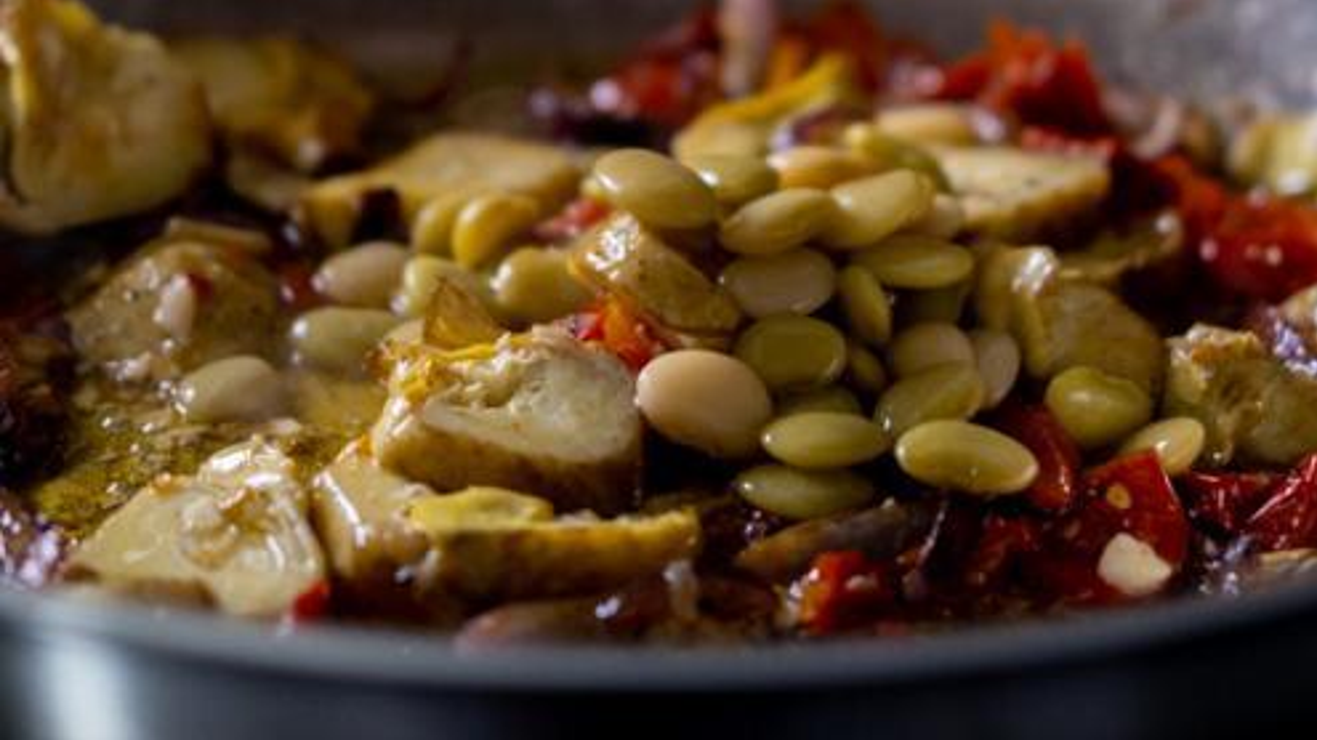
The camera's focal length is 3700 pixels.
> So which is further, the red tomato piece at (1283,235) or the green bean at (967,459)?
I think the red tomato piece.
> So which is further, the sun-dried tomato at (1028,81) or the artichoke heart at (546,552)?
I think the sun-dried tomato.
